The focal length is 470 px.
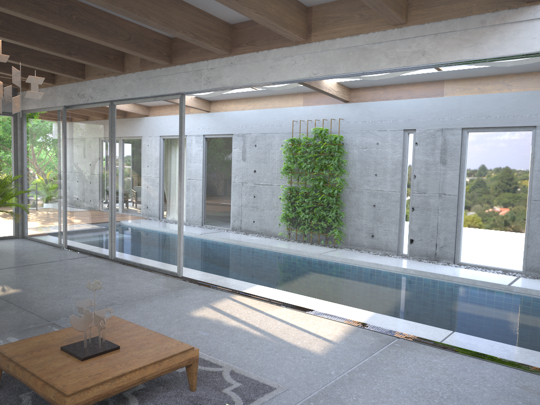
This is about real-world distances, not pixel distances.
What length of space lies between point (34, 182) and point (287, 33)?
706 centimetres

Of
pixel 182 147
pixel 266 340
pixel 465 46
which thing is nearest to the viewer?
pixel 465 46

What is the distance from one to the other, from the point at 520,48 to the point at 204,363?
380 cm

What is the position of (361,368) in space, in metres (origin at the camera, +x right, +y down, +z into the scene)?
(0.79, 1.44, 4.04)

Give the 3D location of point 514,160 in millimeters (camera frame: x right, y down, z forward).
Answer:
(4155, -711, 7933)

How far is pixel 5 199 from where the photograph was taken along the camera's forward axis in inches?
348

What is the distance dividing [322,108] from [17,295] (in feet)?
22.6

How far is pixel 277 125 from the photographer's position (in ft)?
36.0

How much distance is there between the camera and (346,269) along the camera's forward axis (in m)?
8.27

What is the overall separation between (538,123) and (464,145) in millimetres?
1206

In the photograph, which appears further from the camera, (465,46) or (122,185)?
(122,185)

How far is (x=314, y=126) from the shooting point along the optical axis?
34.0 ft

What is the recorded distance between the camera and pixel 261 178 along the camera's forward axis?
11374 millimetres

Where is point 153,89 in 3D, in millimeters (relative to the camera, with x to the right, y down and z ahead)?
(-1766, -1710, 7069)

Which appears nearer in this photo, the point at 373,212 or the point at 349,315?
the point at 349,315

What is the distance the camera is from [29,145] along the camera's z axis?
9.81m

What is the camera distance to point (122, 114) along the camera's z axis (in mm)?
7832

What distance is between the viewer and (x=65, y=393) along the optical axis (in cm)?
277

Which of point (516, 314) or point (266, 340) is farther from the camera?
point (516, 314)

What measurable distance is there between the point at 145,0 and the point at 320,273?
4.91 meters

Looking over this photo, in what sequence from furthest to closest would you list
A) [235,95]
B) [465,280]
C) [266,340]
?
1. [235,95]
2. [465,280]
3. [266,340]

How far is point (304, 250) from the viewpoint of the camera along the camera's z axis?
375 inches

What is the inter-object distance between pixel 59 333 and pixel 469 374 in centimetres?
342
